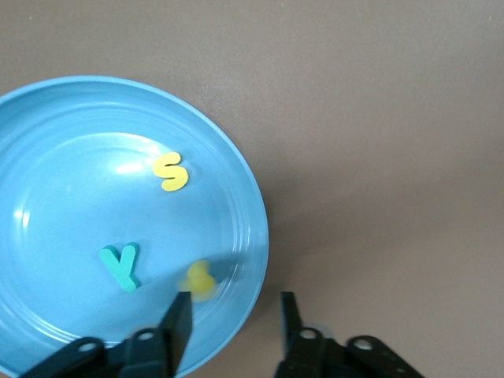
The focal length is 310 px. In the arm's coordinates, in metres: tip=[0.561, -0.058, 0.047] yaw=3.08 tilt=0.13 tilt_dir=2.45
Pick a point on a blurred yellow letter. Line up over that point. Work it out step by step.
Blurred yellow letter: pixel (201, 280)
Where the gripper would land: (232, 276)
Error right in the image ≈ -0.021 m
Error up in the image ≈ -0.003 m
Image right, in the arm's axes = (cos(yaw), sin(yaw)) = (cos(3.08), sin(3.08)) = (-0.998, 0.062)
Image up, in the arm's axes = (-sin(yaw), cos(yaw)) = (-0.062, -0.998)
Move = error right × image right + error up × image up = -0.021 × (-0.998, 0.062) + (-0.003) × (-0.062, -0.998) = (0.021, 0.002) m
Target = tip + move = (0.561, -0.058) + (0.021, 0.002) = (0.582, -0.056) m
Length of the move = √(0.021² + 0.002²) = 0.021 m
Lined up to begin with (within 0.02 m)? 0.021 ≥ 0.02, so no
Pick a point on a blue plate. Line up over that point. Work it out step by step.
Blue plate: pixel (47, 142)
Where the gripper would land: (232, 276)
Error right in the image ≈ -0.110 m
Error up in the image ≈ 0.091 m
Image right, in the arm's axes = (cos(yaw), sin(yaw)) = (cos(3.08), sin(3.08)) = (-0.998, 0.062)
Image up, in the arm's axes = (-sin(yaw), cos(yaw)) = (-0.062, -0.998)
Move = error right × image right + error up × image up = -0.110 × (-0.998, 0.062) + 0.091 × (-0.062, -0.998) = (0.104, -0.098) m
Target = tip + move = (0.561, -0.058) + (0.104, -0.098) = (0.665, -0.156) m
Length of the move = √(0.104² + (-0.098)²) = 0.143 m
Lined up to begin with (within 0.02 m)? 0.143 ≥ 0.02, so no
